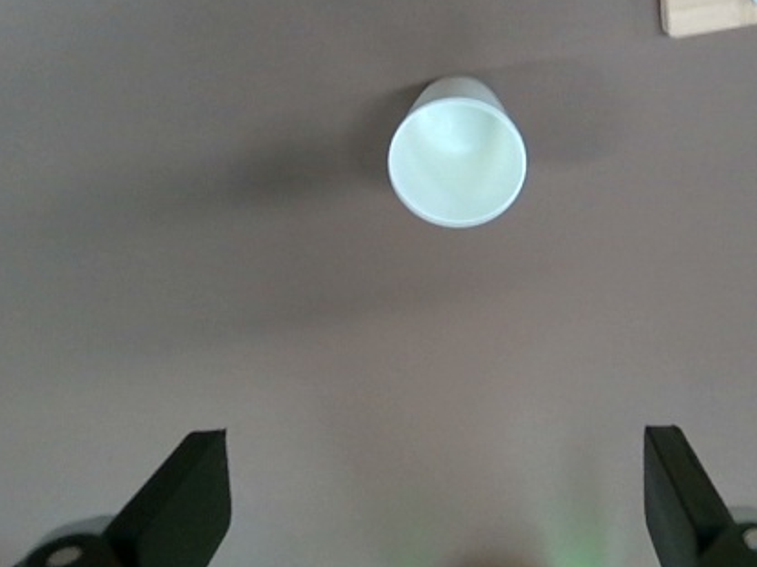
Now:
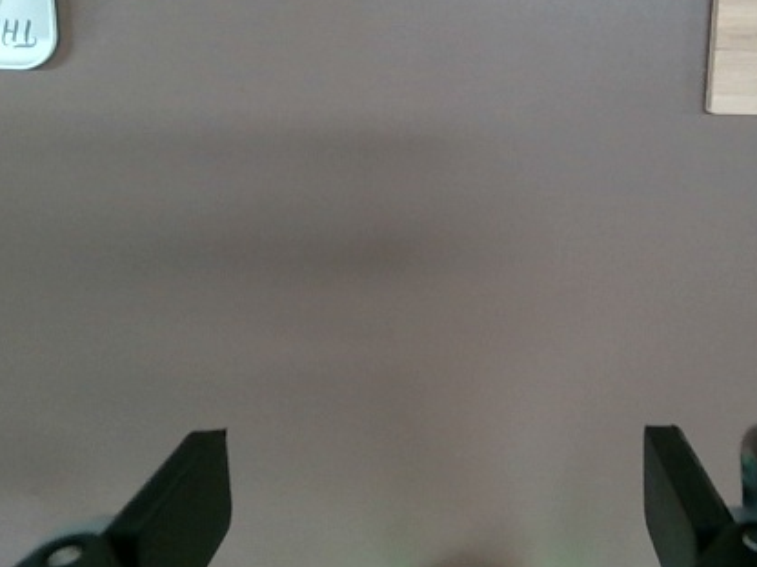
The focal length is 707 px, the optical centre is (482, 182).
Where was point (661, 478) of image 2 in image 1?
on the gripper
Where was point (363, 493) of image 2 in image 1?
[343, 525]
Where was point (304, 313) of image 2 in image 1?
[216, 365]
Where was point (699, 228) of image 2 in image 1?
[678, 182]
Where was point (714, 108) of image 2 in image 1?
[674, 29]
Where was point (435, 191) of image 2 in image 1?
[330, 202]
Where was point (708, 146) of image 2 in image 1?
[675, 78]
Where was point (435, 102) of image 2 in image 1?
[298, 93]
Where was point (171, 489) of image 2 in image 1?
on the gripper
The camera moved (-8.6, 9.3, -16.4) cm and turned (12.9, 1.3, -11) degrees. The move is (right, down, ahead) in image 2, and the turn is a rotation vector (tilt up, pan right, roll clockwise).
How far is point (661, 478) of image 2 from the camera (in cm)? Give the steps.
In image 1: it moves with the camera, so can't triangulate
Depth by eye ≈ 13.4 cm
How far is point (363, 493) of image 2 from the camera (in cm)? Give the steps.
In image 1: (343, 525)
Lens distortion: small
With the camera's turn undone = (343, 525) rotated by (-12.9, -1.3, 11) degrees = (215, 710)
Disparity in y = 710 - 493 = 217 px
Pixels from centre = 710 - 182 = 528 px
Depth = (focal length · move down - pixels from centre · move ahead) / disparity = (707 · 9.3 - 528 · (-16.4)) / 217 = (6575.1 - (-8659.2)) / 217 = 15234.3 / 217 = 70.2 cm
